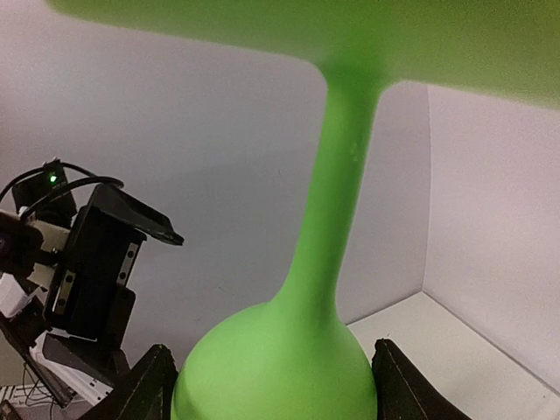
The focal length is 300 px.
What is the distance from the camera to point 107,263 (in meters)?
0.204

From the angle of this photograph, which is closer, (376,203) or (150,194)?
(150,194)

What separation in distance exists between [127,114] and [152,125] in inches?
1.97

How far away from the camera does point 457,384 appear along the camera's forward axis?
1.609ft

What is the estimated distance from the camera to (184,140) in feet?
1.639

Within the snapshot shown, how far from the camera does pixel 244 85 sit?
504 millimetres

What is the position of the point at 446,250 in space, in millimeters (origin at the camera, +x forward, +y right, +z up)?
(706, 459, -107)

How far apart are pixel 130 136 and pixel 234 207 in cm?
23.1

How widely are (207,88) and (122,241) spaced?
1.178 feet

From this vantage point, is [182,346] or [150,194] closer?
[150,194]

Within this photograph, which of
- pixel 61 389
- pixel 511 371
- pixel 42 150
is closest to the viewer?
pixel 42 150

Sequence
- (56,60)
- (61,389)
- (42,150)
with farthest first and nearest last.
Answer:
1. (61,389)
2. (42,150)
3. (56,60)

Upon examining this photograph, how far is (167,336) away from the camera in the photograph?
23.57 inches

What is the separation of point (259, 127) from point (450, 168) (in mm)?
467

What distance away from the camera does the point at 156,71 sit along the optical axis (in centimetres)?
44.8

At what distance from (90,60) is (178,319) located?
536mm

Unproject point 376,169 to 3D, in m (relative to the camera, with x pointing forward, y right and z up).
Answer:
(0.644, 0.230, 0.092)

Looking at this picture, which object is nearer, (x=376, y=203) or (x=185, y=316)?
(x=185, y=316)

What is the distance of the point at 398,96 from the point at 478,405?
0.693m

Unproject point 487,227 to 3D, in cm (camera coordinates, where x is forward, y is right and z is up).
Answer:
(56.3, 48.4, -3.7)

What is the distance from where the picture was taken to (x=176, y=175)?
51.3 cm

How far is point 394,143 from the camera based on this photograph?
0.640 metres

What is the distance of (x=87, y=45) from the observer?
0.392 meters
